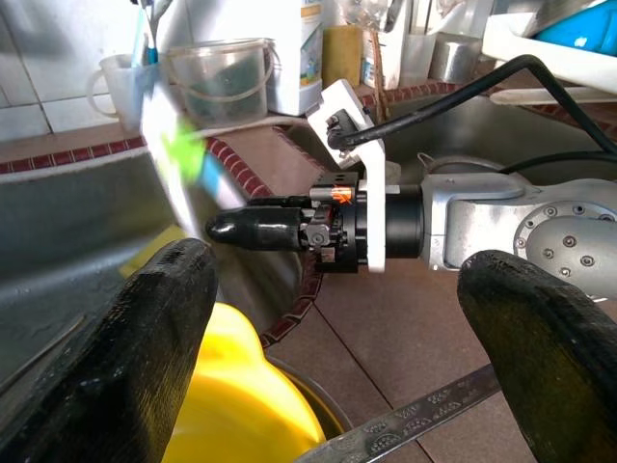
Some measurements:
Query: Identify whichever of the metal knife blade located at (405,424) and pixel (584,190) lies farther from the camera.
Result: pixel (584,190)
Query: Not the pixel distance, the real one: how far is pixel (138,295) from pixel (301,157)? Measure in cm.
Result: 37.6cm
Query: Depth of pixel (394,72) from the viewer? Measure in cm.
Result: 61.8cm
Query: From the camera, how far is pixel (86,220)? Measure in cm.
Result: 46.7cm
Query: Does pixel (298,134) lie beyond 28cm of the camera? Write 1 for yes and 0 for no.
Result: 1
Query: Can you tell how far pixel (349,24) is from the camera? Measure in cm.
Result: 57.5cm
